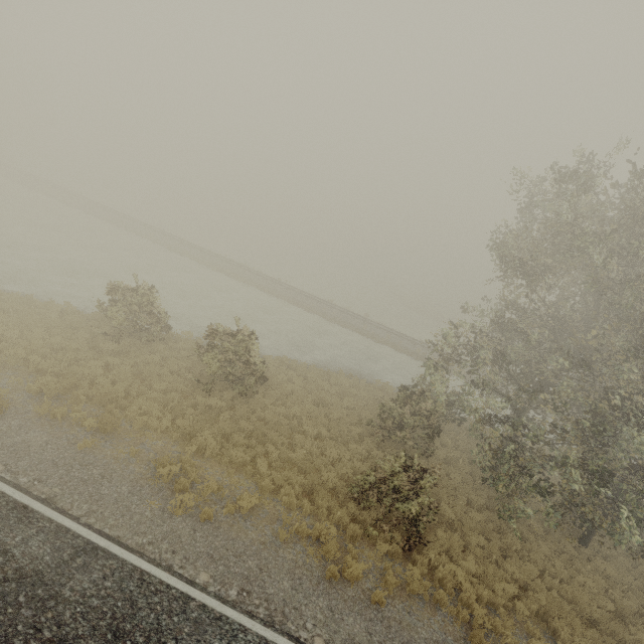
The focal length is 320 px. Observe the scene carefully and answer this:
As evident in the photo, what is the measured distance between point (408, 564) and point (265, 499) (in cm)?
487

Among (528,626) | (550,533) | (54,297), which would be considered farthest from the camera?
(54,297)

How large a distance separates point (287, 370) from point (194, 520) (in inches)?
404

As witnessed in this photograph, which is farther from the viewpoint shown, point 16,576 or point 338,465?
point 338,465

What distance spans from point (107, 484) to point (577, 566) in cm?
1691

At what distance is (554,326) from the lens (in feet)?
47.8

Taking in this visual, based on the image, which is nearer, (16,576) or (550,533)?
(16,576)

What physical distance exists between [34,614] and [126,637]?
1.67 meters

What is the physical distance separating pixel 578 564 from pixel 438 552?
260 inches

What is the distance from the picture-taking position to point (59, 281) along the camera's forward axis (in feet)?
66.0

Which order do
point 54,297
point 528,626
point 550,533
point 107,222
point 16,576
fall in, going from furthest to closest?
point 107,222
point 54,297
point 550,533
point 528,626
point 16,576

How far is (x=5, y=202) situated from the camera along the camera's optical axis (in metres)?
32.6

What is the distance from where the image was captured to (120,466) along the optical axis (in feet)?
30.9

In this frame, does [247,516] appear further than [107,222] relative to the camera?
No

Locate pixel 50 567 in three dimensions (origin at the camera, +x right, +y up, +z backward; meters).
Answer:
(-5.52, -4.98, -6.55)

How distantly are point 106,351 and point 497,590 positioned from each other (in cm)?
1710

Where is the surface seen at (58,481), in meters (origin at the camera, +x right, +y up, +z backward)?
(-6.85, -4.15, -8.38)

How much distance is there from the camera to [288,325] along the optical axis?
28250 millimetres

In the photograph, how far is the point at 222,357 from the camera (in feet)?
44.5

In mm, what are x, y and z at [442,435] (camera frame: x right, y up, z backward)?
(6734, -6339, -18031)

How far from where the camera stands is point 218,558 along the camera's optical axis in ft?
26.5

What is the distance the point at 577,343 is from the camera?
13250 mm
